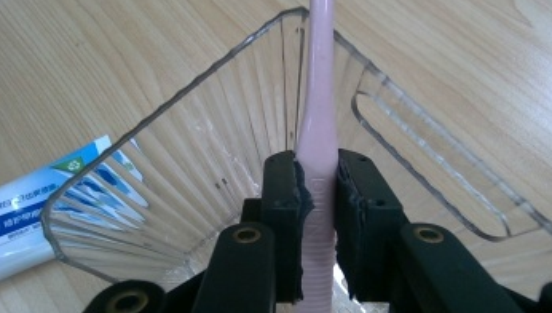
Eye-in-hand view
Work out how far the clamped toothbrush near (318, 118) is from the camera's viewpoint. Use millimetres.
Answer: 88 mm
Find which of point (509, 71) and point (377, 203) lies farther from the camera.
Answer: point (509, 71)
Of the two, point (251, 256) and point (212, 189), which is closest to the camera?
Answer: point (251, 256)
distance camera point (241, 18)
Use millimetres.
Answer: 247 mm
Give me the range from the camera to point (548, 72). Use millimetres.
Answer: 222 mm
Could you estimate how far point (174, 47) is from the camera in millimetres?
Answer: 239 mm
